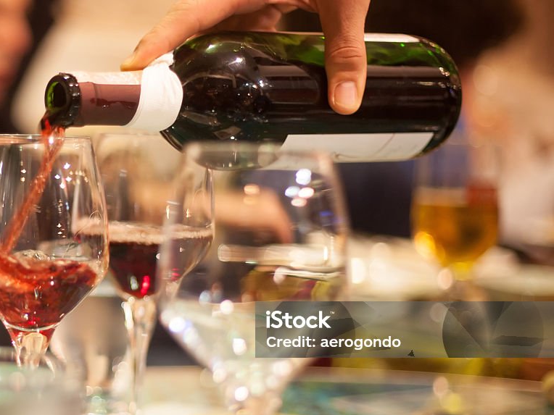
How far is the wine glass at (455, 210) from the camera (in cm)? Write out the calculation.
Endpoints: (457, 139), (457, 298)
Actual span ~ 13.2 cm
Span in the image = 298 - 139 = 159 px
Focal length ~ 1840 px
Distance = focal length * actual span / span in the image = 1840 * 13.2 / 159 = 152.8 cm
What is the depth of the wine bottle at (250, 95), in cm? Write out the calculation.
Endpoints: (44, 90), (460, 100)
Actual span ~ 25.6 cm
Span in the image = sqrt((460 - 44)**2 + (100 - 90)**2) = 416 px
Distance = focal length * actual span / span in the image = 1840 * 25.6 / 416 = 113.2 cm
